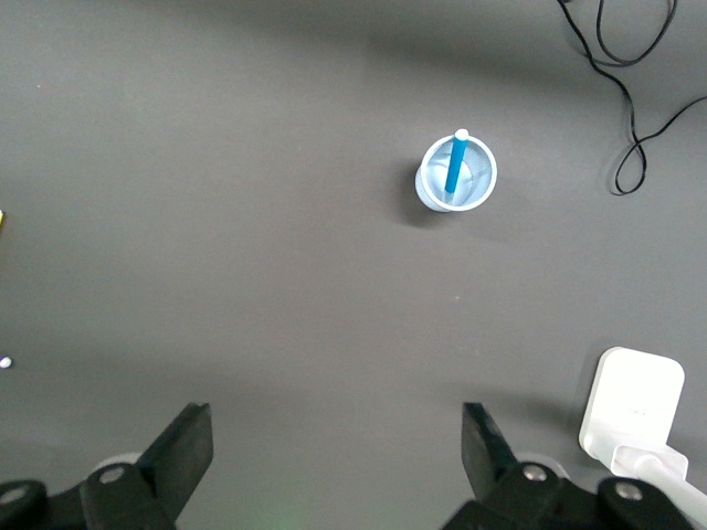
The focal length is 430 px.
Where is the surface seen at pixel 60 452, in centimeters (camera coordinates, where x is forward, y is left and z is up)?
(63.8, 44.6, -28.0)

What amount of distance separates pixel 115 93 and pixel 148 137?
77mm

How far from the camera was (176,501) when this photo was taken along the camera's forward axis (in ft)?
0.409

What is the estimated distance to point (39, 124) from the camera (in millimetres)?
603

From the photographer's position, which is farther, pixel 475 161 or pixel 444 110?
pixel 444 110

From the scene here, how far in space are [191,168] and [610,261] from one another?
614mm

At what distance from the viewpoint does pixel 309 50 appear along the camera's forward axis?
23.33 inches

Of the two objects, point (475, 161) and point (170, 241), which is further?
point (170, 241)

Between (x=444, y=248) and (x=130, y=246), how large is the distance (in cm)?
45.2

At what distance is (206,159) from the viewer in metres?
0.605

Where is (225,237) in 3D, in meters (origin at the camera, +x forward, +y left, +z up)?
(0.612, 0.187, 0.041)

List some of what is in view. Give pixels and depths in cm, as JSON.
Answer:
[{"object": "blue cup", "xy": [430, 194], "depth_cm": 51.2}]

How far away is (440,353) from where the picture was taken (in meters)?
0.622

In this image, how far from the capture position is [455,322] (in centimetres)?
61.9

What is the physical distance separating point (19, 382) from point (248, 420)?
346mm

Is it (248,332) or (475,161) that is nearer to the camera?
(475,161)

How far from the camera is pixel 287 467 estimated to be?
637 mm

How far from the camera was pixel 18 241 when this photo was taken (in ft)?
2.019
